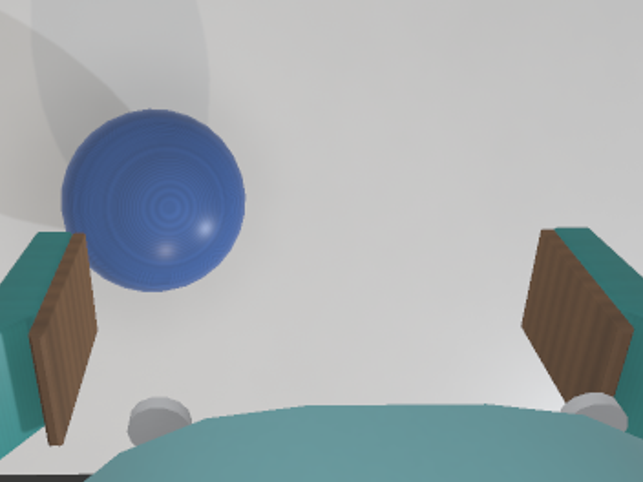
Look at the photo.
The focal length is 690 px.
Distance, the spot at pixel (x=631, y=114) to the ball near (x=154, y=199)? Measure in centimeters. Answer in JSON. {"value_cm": 26.4}
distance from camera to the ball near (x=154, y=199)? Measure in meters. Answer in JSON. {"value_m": 0.216}
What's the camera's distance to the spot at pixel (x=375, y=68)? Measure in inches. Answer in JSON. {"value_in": 12.2}
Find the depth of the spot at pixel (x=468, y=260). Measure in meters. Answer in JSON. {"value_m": 0.342}
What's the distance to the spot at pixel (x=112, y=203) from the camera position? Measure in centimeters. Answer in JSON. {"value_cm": 21.5}
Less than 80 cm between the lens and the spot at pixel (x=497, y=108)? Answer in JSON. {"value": true}
